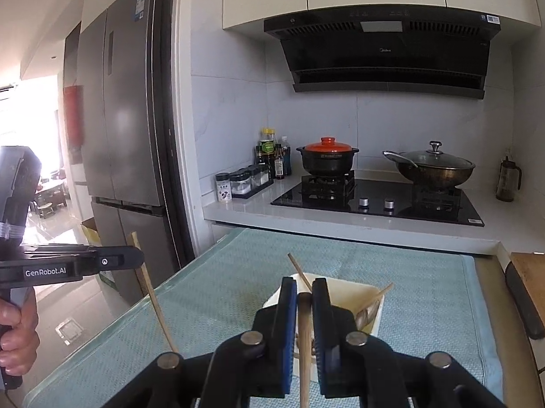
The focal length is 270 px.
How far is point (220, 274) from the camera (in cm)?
66.4
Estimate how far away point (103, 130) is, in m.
1.039
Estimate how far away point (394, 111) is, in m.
1.138
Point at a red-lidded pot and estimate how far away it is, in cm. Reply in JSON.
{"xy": [327, 157], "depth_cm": 99.0}
